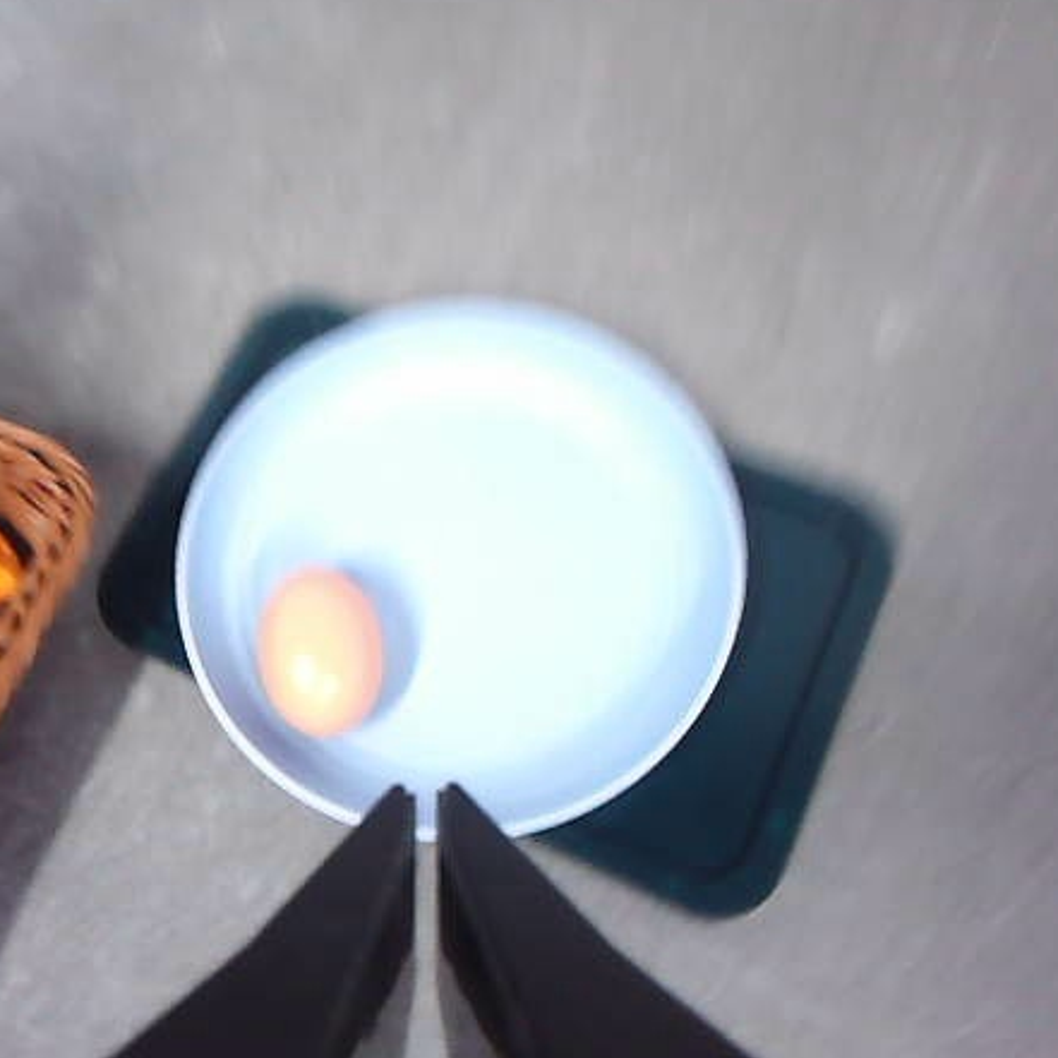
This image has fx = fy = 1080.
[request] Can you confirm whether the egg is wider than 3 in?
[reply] No
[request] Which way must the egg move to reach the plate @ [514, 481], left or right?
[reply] right
